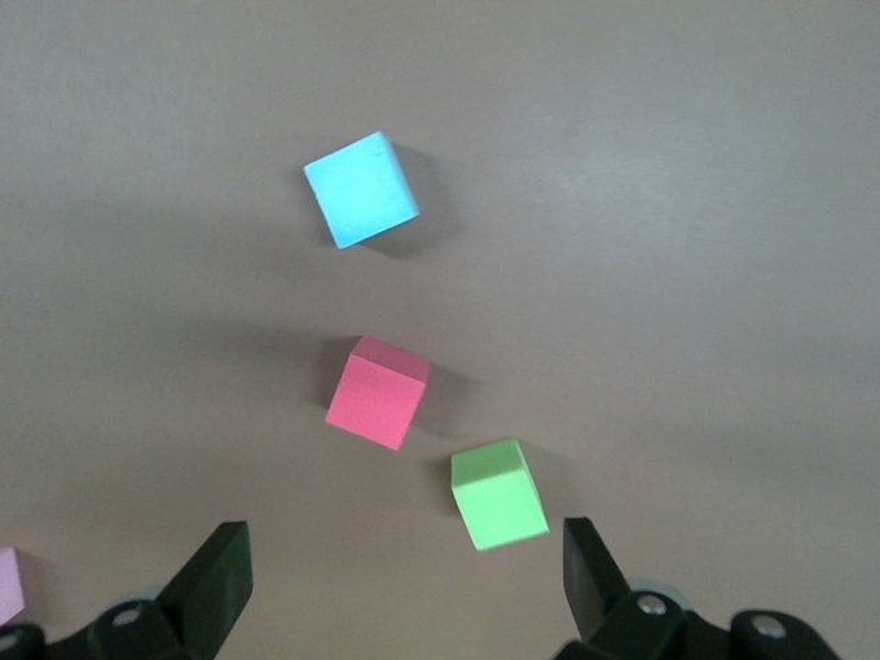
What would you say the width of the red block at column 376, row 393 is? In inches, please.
about 2.4 inches

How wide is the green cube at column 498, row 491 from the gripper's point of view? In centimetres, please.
about 6.1 centimetres

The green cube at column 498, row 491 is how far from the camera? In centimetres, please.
about 41.0 centimetres

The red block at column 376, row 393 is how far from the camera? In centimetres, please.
about 40.0 centimetres

